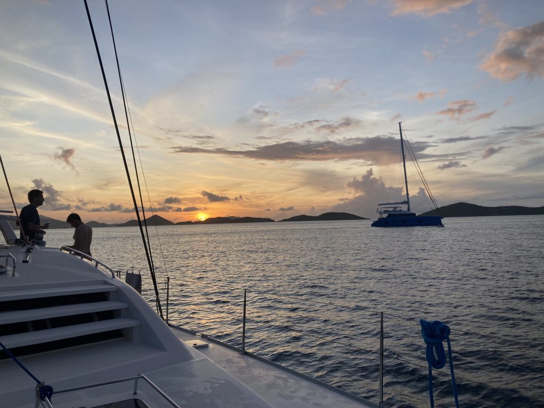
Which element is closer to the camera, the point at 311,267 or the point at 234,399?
the point at 234,399

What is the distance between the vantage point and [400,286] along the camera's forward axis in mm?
26844

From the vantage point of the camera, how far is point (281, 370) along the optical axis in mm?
5082

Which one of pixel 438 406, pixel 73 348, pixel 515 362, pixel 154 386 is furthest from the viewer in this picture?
pixel 515 362

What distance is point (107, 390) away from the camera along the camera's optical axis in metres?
3.33

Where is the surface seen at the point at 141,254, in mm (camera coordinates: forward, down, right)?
(63750, 9141, -23593)

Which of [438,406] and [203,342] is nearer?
[203,342]

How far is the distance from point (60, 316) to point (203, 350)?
2399 mm

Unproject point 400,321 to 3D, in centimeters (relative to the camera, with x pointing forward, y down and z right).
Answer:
(1645, 547, 599)

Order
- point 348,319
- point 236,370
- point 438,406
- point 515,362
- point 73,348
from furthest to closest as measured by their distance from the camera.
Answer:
point 348,319, point 515,362, point 438,406, point 236,370, point 73,348

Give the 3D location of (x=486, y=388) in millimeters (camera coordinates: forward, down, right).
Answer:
(9812, 5119, 5944)

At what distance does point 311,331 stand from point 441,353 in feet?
38.6

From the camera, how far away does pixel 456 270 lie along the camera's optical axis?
3378 cm

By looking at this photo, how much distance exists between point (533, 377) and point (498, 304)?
11.3m

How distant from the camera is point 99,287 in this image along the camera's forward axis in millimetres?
4859

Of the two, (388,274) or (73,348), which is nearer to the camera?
(73,348)

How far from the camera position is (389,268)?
1449 inches

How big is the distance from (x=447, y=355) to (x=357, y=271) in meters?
24.3

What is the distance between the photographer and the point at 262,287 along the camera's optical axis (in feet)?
90.9

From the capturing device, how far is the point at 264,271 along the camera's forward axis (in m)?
37.0

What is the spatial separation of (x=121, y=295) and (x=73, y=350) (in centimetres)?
88

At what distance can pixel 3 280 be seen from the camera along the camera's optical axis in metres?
4.52

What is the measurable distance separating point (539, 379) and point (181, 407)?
37.7 feet
